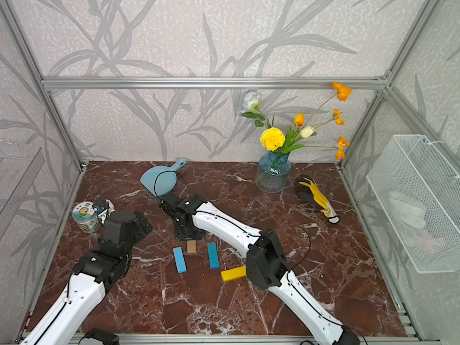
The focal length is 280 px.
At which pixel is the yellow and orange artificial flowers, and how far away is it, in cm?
(273, 138), 89.0 cm
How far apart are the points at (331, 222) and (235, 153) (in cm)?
48.1
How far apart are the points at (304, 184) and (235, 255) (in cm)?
41.1
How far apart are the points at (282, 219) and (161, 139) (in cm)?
59.5
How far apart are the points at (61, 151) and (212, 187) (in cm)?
64.1
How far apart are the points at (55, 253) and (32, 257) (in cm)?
7.2
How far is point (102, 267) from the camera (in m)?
0.553
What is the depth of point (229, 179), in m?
1.185
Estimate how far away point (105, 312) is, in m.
0.839
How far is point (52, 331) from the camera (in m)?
0.447
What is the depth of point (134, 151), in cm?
123.0
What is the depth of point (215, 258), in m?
0.937
